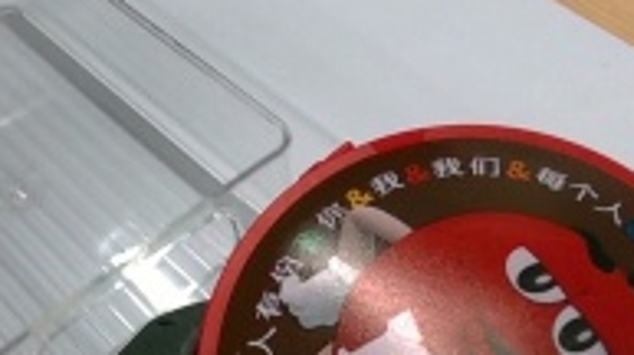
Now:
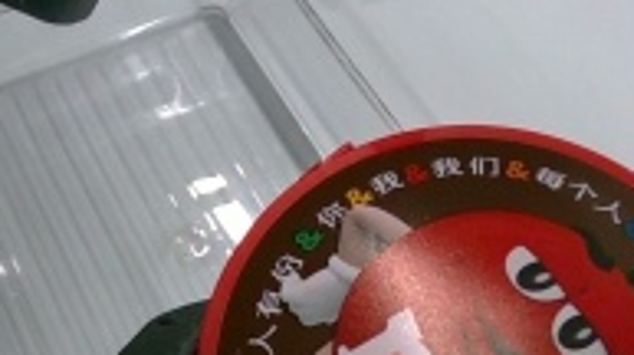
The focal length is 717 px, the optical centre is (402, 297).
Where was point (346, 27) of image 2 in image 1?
[136, 8]
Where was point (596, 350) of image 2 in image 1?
moved
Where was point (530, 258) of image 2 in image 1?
moved
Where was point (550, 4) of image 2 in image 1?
out of view
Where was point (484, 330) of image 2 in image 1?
moved
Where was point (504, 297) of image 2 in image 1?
moved
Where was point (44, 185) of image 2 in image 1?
out of view
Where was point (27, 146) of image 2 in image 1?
out of view
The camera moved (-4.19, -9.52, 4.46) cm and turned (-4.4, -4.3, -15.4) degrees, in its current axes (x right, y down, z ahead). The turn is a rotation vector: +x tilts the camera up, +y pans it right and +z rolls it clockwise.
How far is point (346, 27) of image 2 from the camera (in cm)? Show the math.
Same point in image 1: (136, 8)
Lens distortion: small
Corrected for the turn = (136, 8) rotated by (4.4, 4.3, 15.4) degrees = (280, -106)
Shift in y = -106 - 27 = -133 px
Pixels from centre = -106 - 297 = -403 px
Depth = (focal length * move down - pixels from centre * move ahead) / shift = (717 * (-9.52) - (-403) * 4.46) / (-133) = (-6825.84 - (-1797.38)) / (-133) = -5028.46 / (-133) = 37.8 cm
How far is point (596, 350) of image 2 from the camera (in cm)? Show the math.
Same point in image 1: it moved, so can't triangulate
Estimated depth ≈ 7.1 cm
